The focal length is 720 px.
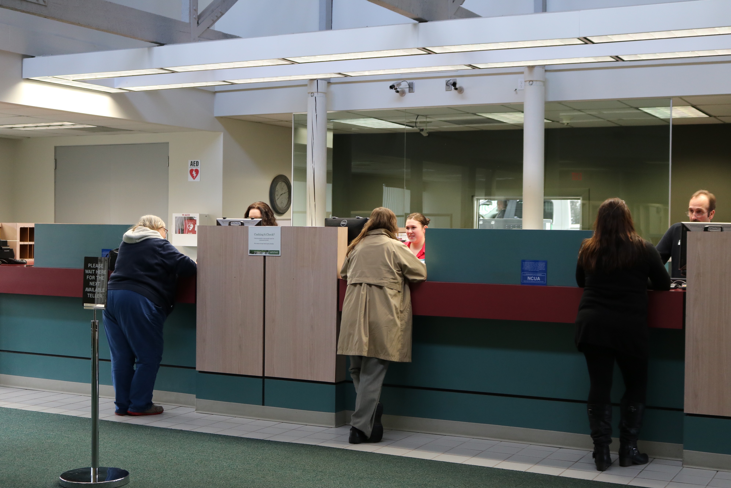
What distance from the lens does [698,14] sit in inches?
187

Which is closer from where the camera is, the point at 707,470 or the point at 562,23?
the point at 707,470

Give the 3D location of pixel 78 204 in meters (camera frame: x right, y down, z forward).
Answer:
(-4.29, -0.59, 10.76)

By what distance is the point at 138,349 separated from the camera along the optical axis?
5.11 m

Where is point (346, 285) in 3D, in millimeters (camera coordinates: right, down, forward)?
(-130, 281, 4867)

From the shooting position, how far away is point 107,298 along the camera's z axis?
4.70 metres

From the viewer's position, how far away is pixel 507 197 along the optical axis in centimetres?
816

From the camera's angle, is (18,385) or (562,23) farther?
(18,385)

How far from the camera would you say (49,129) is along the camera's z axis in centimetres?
989

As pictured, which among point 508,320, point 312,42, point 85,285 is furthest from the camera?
point 312,42

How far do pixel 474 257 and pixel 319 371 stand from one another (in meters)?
1.31

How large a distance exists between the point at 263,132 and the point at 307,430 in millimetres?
6528

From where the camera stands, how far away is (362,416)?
177 inches

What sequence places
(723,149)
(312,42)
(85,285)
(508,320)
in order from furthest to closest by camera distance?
(723,149) → (312,42) → (508,320) → (85,285)

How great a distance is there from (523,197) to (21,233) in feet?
22.2

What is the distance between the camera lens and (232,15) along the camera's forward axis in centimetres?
932

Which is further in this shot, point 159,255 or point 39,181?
point 39,181

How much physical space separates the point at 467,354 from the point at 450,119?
4344 mm

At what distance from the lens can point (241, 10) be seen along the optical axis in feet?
30.7

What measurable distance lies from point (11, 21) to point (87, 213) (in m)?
3.94

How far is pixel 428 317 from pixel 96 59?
4328 millimetres

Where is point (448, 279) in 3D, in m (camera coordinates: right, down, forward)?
(0.55, 0.24, 4.74)

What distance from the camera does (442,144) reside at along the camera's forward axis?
337 inches
